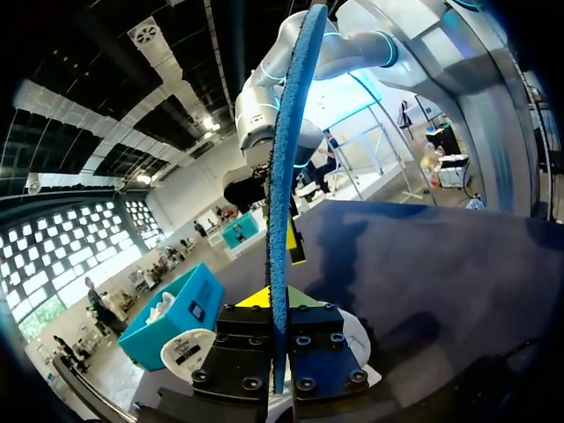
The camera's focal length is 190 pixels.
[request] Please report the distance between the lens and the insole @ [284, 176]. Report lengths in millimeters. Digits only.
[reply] 64
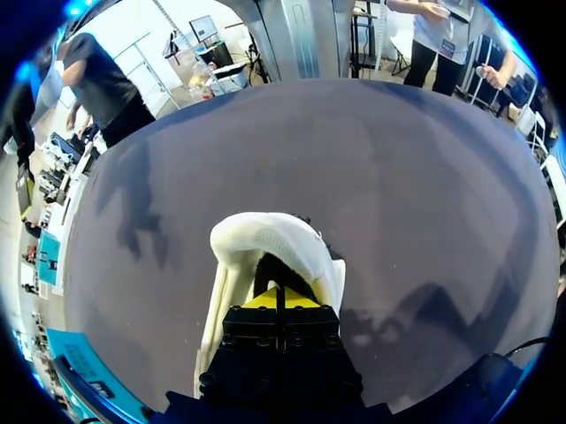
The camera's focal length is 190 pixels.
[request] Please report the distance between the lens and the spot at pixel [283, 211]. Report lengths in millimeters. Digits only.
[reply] 200
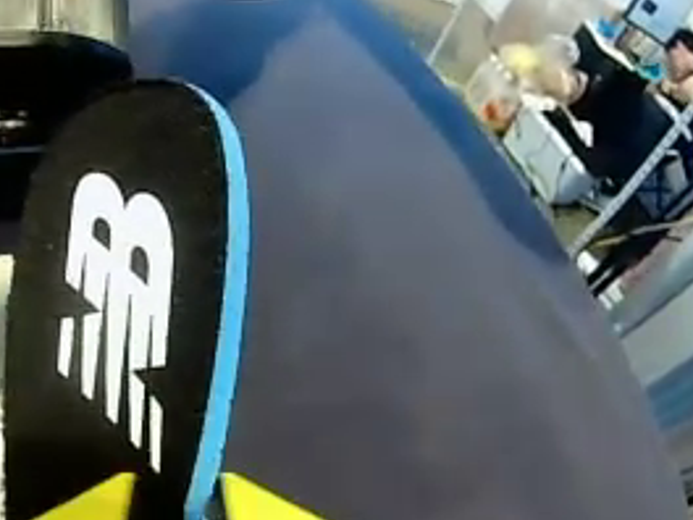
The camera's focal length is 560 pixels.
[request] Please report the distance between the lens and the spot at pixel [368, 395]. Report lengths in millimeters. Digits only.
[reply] 287
